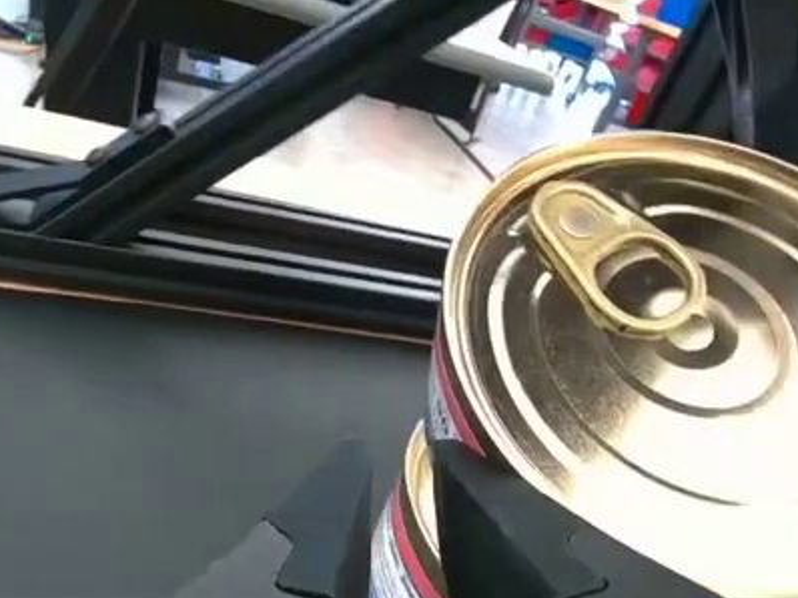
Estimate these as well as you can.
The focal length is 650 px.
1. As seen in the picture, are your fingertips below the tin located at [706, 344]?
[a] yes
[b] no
a
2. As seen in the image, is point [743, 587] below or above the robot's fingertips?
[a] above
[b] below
b
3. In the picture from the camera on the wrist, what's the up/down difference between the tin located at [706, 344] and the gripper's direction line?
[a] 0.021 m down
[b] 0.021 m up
b
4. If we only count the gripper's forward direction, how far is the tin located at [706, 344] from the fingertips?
0.009 m
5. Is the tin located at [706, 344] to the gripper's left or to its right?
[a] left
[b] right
b
